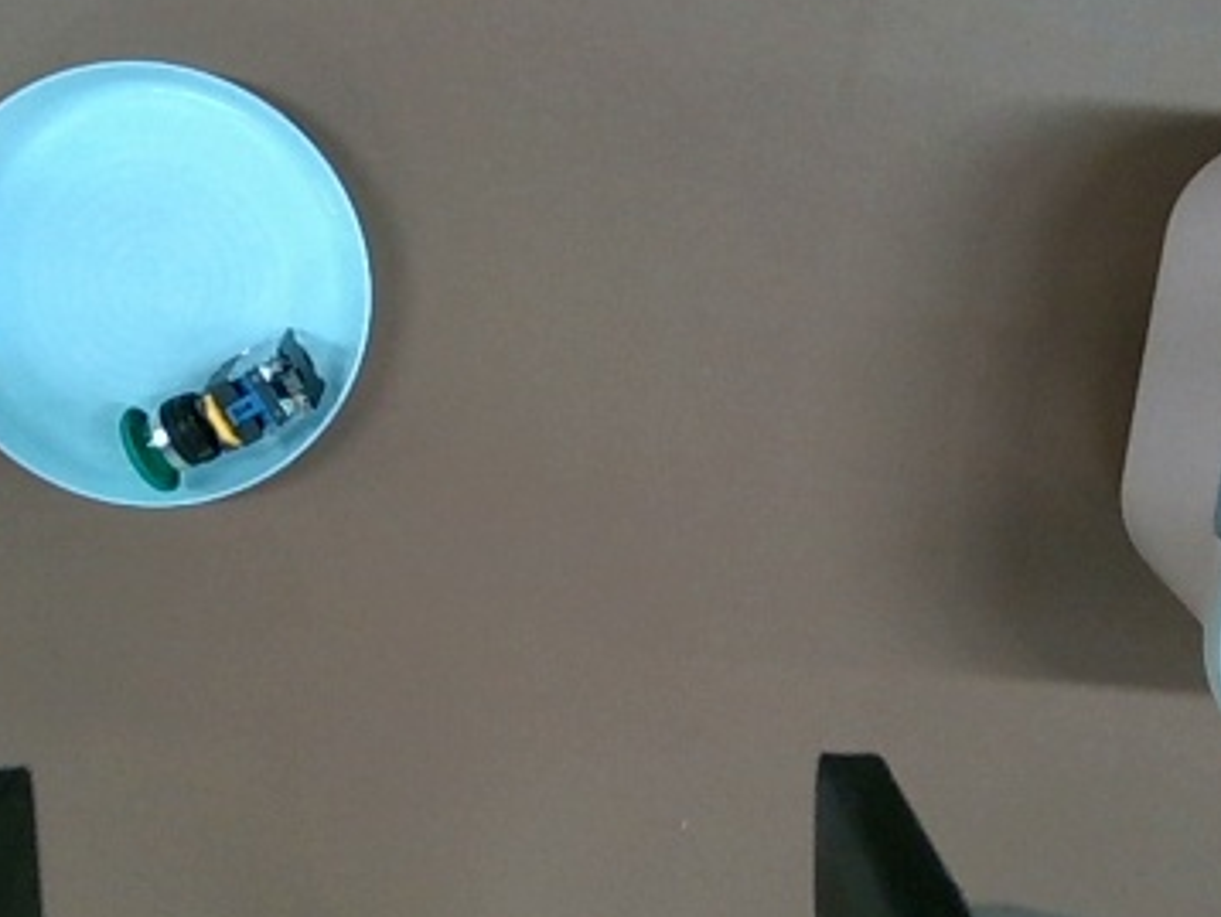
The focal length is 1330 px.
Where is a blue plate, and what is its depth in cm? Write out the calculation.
Location: (134, 223)
Edges: (46, 478), (241, 88)
Size in the image = √((241 - 46)² + (478 - 88)²) = 436 px
True size ≈ 18.3 cm
Distance from the camera = focal length × true size / size in the image = 1330 × 18.3 / 436 = 55.8 cm
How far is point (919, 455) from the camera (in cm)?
56.5
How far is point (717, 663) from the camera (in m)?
0.58
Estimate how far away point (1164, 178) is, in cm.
54.2
